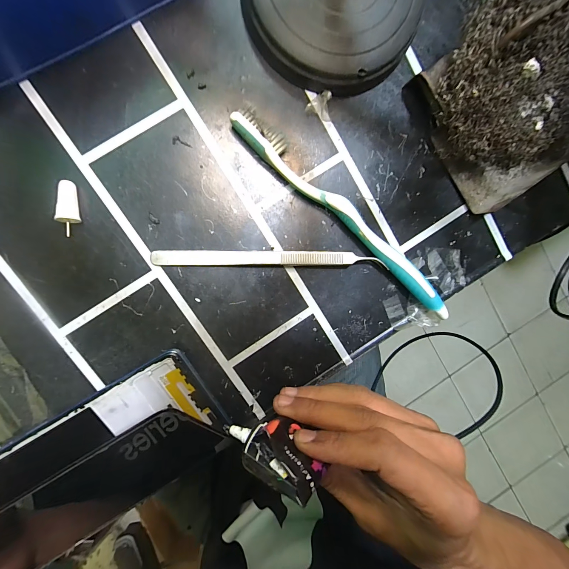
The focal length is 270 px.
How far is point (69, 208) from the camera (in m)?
0.152
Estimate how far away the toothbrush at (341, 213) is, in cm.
17.5
